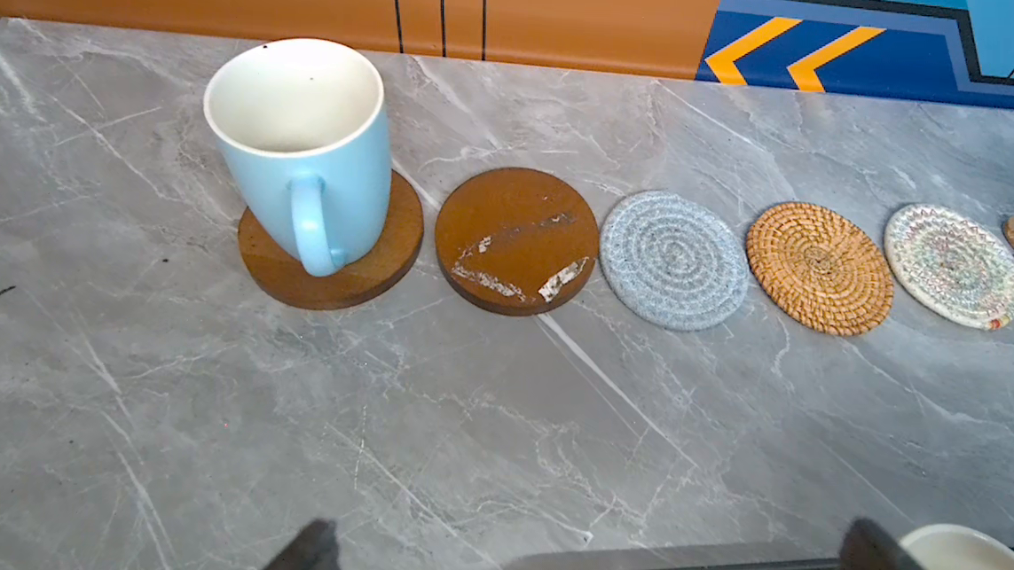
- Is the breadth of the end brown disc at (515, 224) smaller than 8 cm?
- no
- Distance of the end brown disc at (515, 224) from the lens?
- 40.2 cm
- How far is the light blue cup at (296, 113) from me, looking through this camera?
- 33.8 cm
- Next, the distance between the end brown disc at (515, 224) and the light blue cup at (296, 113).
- 14.5 cm
